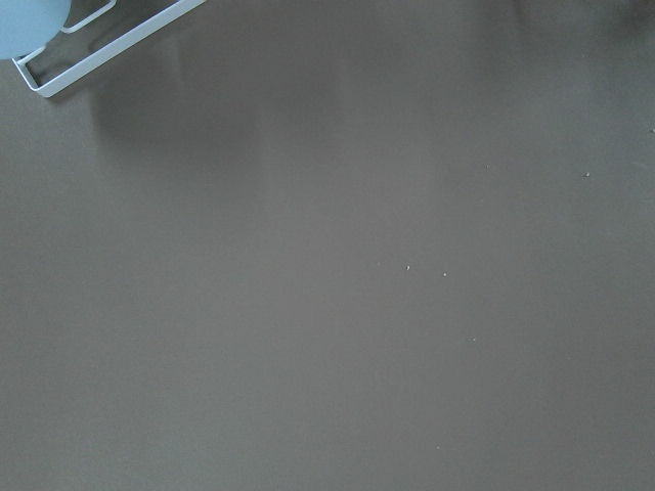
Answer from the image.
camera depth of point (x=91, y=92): 352 mm
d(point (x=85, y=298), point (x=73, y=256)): 32 mm
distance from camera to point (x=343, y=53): 356 mm
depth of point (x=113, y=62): 353 mm
